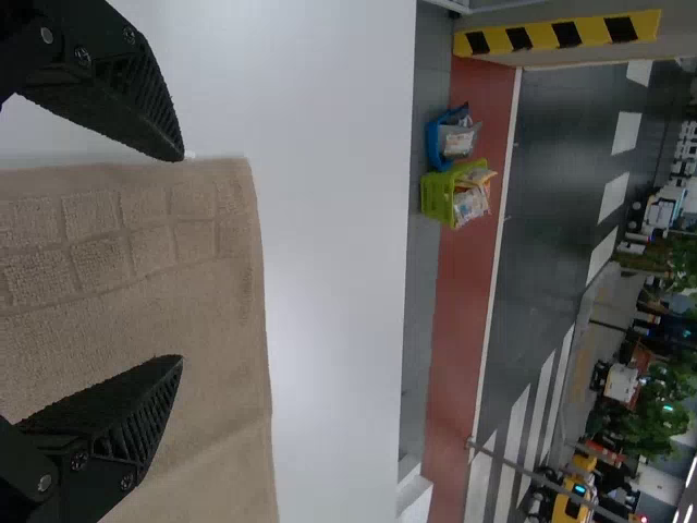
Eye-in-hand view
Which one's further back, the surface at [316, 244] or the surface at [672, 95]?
surface at [672, 95]
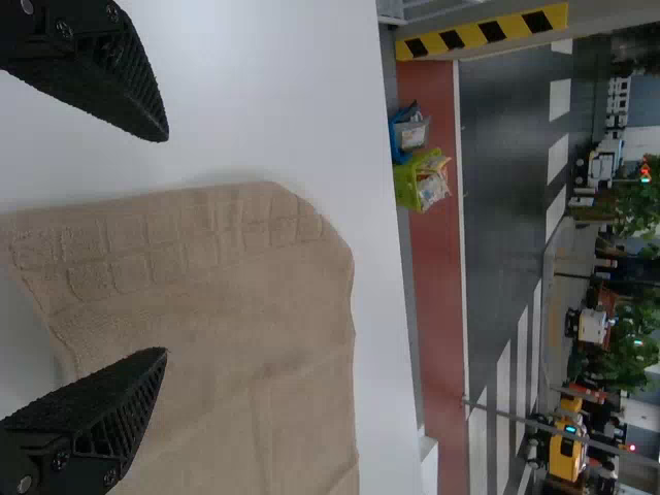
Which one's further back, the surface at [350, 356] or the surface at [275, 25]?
surface at [350, 356]
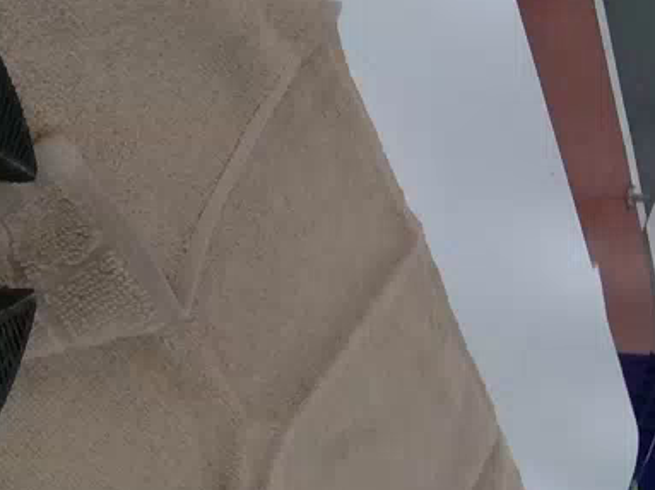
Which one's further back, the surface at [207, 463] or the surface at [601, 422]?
surface at [601, 422]
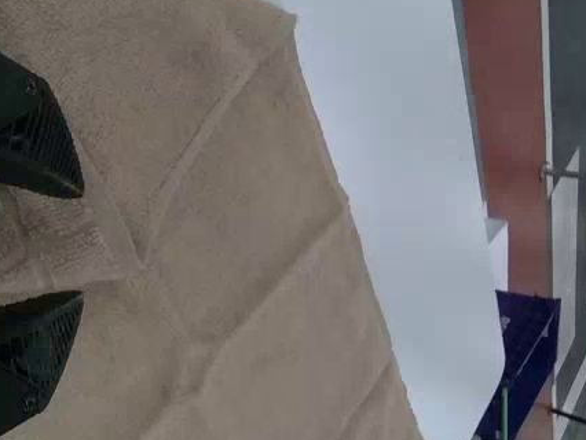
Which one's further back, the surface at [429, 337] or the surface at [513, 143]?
surface at [513, 143]
